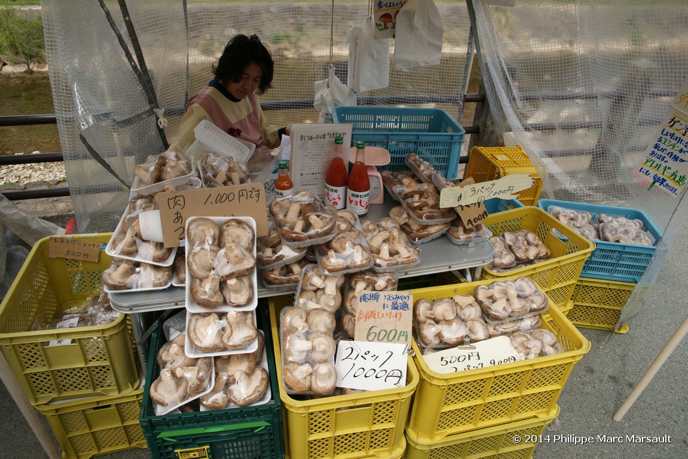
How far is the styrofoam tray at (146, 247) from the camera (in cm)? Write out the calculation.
Endpoints: (112, 234), (171, 265)
Real span ≈ 20.1 cm
Apparent span = sqrt((171 - 112)^2 + (265 - 234)^2) = 67 px
Focal length ≈ 460 px
Depth = focal length * real span / apparent span = 460 * 20.1 / 67 = 138.0 cm
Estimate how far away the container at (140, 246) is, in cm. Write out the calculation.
Endpoints: (112, 234), (171, 264)
Real span ≈ 20.2 cm
Apparent span = sqrt((171 - 112)^2 + (264 - 234)^2) = 66 px
Depth = focal length * real span / apparent span = 460 * 20.2 / 66 = 140.8 cm
